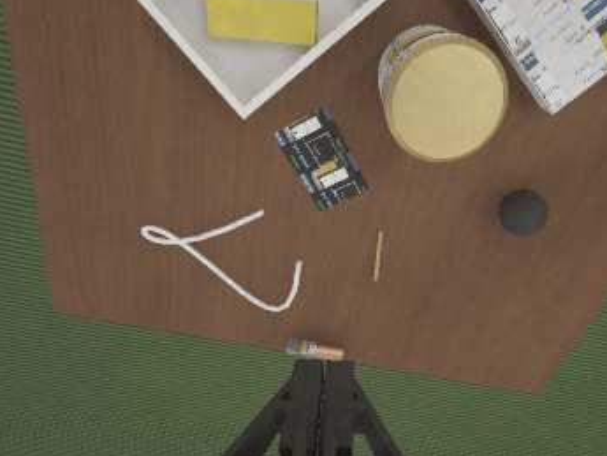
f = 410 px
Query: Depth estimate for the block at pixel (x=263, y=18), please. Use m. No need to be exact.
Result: 0.31 m
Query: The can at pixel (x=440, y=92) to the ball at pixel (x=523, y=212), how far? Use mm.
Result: 165 mm
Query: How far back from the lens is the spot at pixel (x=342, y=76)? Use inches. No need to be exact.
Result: 13 in
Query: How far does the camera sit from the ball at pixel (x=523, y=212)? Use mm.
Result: 335 mm
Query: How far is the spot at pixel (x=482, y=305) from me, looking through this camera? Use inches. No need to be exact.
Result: 17 in
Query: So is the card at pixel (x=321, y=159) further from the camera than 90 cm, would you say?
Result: no
